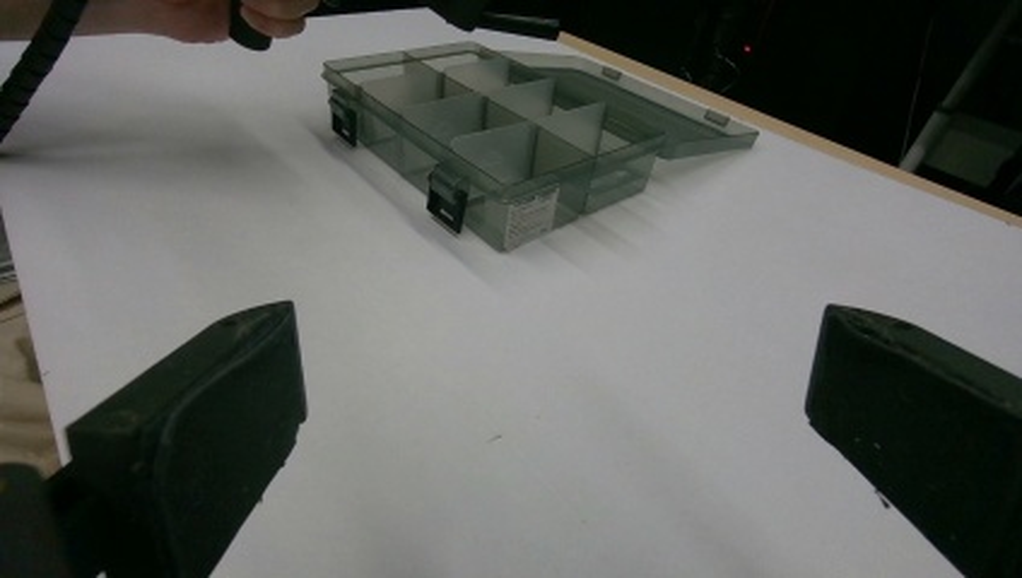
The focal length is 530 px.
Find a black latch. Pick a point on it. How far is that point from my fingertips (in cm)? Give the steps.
Where the fingertips would meet: pixel (551, 319), depth ≈ 11.2 cm
Black latch: pixel (449, 186), depth ≈ 26.9 cm
Ahead = object depth - fingertip depth = 26.9 - 11.2 = 15.7 cm
Right of the fingertips ≈ -4.0 cm
Down from the fingertips ≈ -5.9 cm
Distance = √(ahead² + right² + down²) = √(15.7² + (-4.0)² + (-5.9)²) = 17.2 cm
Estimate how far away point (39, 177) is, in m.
0.289
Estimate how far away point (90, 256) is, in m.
0.244
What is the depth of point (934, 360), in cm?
6.8
